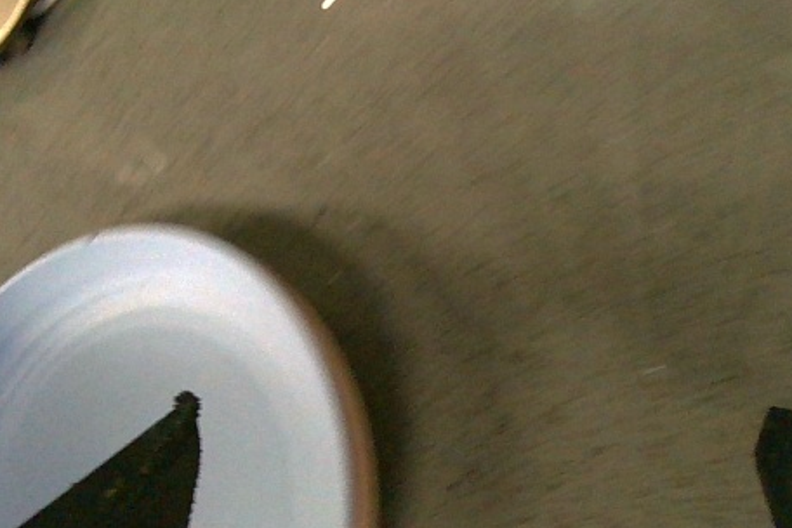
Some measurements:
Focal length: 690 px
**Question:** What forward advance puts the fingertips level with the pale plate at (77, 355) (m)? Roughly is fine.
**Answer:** Looks like 0.17 m.

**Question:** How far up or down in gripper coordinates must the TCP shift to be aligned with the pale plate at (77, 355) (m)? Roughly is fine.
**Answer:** The gripper should go 0.12 m down.

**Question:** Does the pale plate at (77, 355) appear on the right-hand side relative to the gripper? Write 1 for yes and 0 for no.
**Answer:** 0

